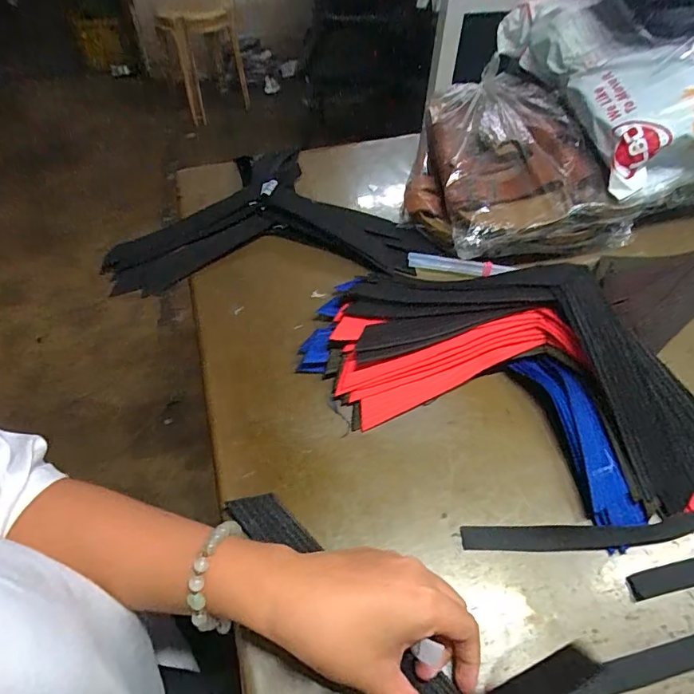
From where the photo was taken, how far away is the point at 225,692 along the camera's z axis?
372 millimetres

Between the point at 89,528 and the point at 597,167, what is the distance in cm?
54.7

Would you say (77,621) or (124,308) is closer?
(77,621)

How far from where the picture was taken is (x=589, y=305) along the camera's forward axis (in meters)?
0.39

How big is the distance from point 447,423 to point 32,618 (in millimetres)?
290

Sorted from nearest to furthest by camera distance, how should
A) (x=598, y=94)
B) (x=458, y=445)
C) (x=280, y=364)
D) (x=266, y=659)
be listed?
(x=266, y=659)
(x=458, y=445)
(x=280, y=364)
(x=598, y=94)

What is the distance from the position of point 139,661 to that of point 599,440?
35.0cm

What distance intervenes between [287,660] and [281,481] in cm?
11.2

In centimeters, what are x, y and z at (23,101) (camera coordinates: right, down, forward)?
(-17.1, -12.9, 23.9)

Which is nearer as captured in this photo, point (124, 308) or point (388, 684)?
point (388, 684)

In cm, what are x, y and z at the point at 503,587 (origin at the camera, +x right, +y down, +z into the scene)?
(10.6, 16.3, 30.6)

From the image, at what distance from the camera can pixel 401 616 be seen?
0.24 metres

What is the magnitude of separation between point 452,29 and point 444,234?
102.3 cm

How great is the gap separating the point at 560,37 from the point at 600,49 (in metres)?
0.05

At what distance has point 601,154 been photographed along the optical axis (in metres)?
0.47

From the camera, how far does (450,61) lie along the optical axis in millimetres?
1280

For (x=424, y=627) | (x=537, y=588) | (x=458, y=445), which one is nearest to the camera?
(x=424, y=627)

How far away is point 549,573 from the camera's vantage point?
311mm

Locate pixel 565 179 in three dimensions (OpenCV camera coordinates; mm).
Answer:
(228, -175, 471)

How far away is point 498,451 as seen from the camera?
1.200ft

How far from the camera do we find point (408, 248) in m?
0.49

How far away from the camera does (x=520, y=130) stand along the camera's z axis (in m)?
0.51

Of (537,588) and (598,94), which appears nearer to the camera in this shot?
(537,588)
